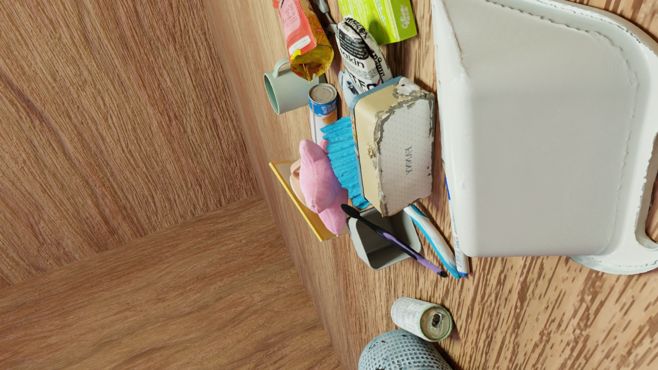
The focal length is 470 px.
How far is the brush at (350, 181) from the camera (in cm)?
70.4
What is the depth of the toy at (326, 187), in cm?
79.2
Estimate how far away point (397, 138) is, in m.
0.56
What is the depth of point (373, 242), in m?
0.75
